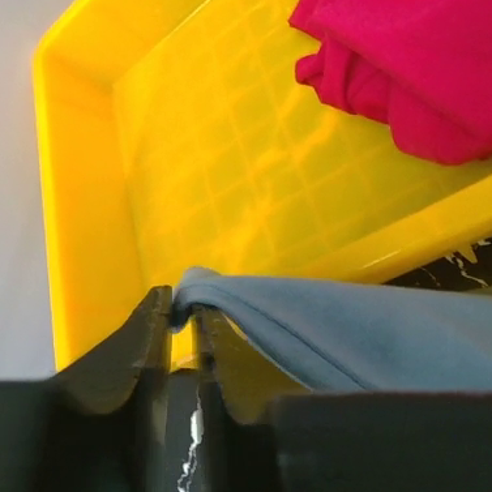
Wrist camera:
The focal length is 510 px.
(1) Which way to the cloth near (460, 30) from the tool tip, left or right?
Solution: The answer is right.
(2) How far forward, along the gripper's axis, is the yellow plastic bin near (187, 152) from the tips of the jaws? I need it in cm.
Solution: That'd be 16.0 centimetres.
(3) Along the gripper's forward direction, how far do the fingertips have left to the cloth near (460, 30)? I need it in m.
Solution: 0.068 metres or so.
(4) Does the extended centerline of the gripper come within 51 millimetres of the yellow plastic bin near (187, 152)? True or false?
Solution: False
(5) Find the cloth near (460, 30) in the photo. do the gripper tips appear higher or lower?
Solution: In the photo, the gripper tips appear lower than the cloth near (460, 30).
